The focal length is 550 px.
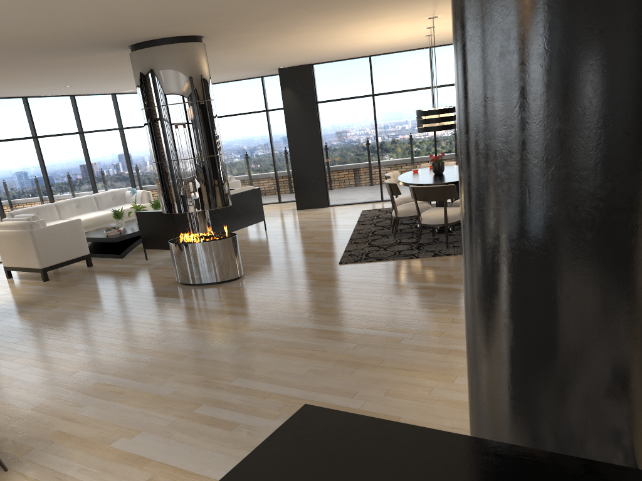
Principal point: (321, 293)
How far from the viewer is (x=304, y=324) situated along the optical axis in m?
4.98

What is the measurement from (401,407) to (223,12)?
3.78 m

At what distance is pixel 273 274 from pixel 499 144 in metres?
5.05

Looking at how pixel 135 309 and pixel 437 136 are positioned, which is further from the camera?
pixel 437 136

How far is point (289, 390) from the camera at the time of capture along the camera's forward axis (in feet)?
12.5

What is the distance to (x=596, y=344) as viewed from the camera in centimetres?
200

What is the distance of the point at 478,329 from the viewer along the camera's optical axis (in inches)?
84.2

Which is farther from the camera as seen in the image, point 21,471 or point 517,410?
point 21,471

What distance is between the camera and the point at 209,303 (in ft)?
19.5

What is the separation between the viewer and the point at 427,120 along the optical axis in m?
6.86

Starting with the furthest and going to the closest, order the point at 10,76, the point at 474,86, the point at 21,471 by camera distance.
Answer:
the point at 10,76
the point at 21,471
the point at 474,86

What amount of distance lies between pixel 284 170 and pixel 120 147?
3.54 metres

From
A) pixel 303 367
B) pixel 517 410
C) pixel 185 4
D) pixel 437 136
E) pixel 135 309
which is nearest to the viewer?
pixel 517 410

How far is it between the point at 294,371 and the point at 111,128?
30.9 feet

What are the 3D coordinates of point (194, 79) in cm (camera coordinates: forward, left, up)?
(597, 136, 231)

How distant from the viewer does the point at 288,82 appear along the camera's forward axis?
10603mm

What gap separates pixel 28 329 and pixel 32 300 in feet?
4.13

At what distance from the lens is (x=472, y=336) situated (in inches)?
86.2

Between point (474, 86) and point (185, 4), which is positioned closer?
point (474, 86)

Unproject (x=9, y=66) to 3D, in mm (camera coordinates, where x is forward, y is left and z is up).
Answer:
(6359, 3584, 2616)

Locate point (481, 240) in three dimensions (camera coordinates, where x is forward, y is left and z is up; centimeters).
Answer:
(201, -58, 19)

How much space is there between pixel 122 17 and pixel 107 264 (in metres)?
4.60

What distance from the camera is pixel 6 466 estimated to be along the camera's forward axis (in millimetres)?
3298
